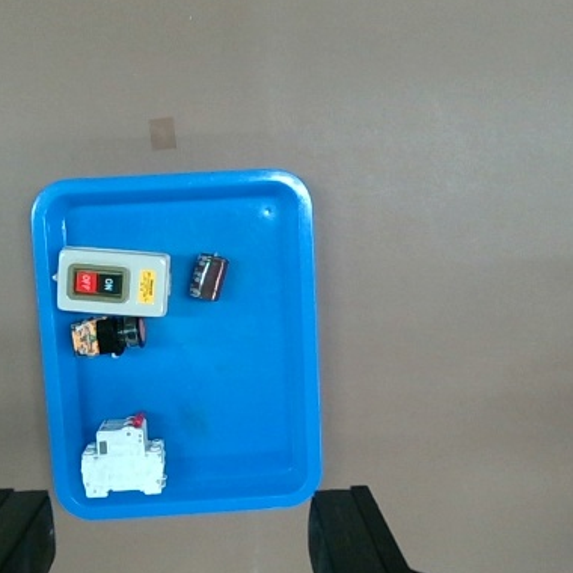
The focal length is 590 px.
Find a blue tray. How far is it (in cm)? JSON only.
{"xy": [222, 379], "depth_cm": 59.3}
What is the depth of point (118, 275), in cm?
52.5
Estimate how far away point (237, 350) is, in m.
0.59
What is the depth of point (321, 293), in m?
0.59
